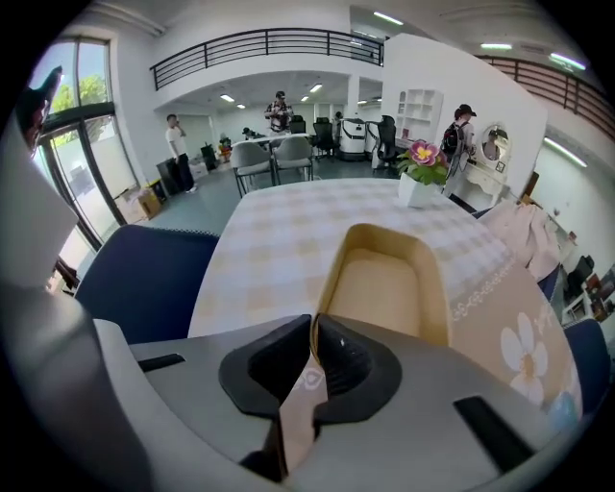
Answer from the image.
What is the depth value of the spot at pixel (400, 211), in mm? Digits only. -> 289
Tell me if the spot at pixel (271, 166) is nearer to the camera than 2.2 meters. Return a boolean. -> True
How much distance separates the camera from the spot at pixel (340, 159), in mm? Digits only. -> 3450
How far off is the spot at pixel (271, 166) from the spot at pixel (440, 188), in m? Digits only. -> 2.41
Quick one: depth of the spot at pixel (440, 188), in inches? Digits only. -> 64
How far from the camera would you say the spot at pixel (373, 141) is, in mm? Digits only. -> 3142
